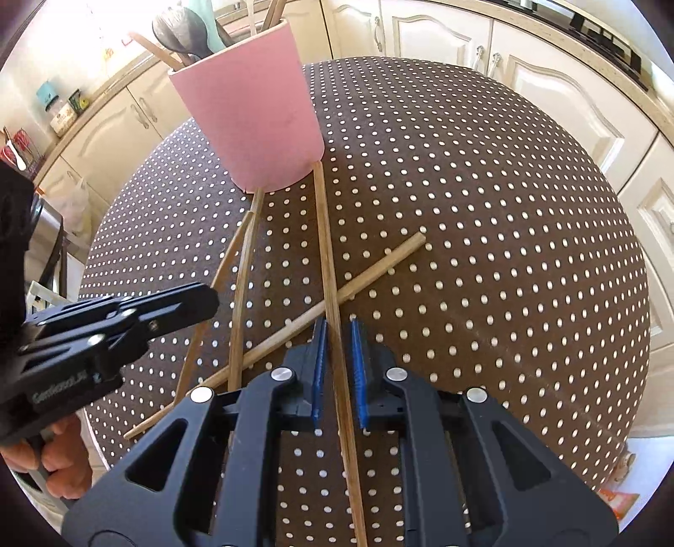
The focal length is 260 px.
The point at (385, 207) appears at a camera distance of 6 inches.
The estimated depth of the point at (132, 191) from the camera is 9 inches.
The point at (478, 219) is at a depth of 6 inches.
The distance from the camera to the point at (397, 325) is 5 inches.
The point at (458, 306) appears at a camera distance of 5 inches.
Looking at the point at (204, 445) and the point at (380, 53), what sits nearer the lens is the point at (204, 445).
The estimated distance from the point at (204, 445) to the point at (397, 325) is 4 inches.
